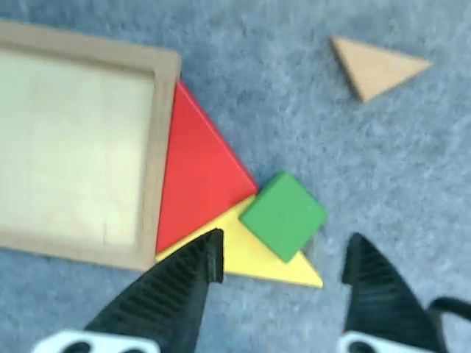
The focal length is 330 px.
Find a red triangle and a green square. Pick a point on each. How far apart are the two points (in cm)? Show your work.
Red triangle: at (199, 180), depth ≈ 16.9 cm
Green square: at (283, 215), depth ≈ 16.4 cm
Difference across the image ≈ 4.5 cm
Depth difference = 16.9 − 16.4 = 0.5 cm
Straight-line distance = √(difference across the image² + depth difference²) = √(4.5² + 0.5²) = 4.5 cm
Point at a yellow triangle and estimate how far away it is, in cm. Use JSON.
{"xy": [254, 257], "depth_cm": 18.1}
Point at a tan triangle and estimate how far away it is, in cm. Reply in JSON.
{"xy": [375, 66], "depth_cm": 14.9}
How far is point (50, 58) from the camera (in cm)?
15.8
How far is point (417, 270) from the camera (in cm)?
19.1
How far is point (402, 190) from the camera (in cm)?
17.5
